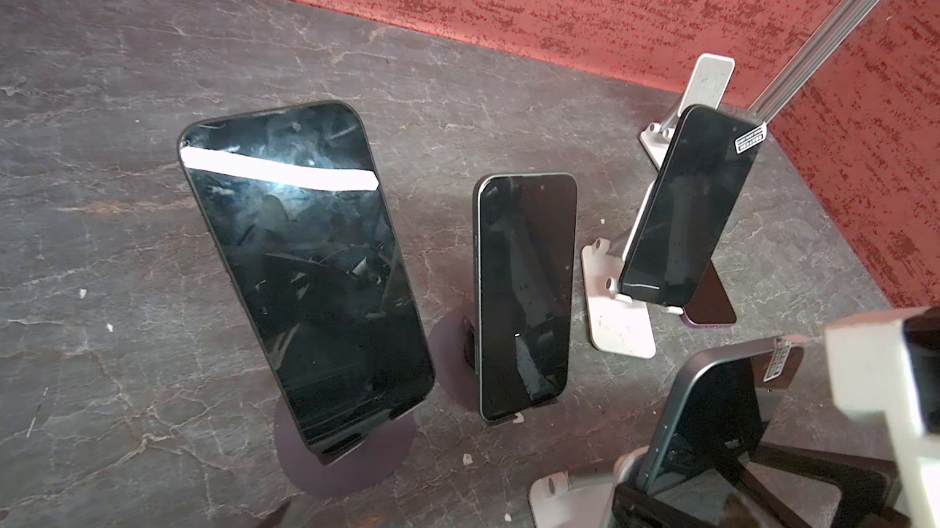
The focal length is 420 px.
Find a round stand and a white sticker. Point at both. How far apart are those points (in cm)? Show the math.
Round stand: at (446, 338), depth ≈ 32.5 cm
White sticker: at (754, 136), depth ≈ 31.3 cm
Gap in the image plane ≈ 27.5 cm
Depth gap = 32.5 - 31.3 = 1.2 cm
Total distance = √(gap in the image plane² + depth gap²) = √(27.5² + 1.2²) = 27.5 cm
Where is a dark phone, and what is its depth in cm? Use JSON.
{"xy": [705, 169], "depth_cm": 31.6}
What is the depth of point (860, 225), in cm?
67.9
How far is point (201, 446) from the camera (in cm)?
23.7
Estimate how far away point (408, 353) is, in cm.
22.0
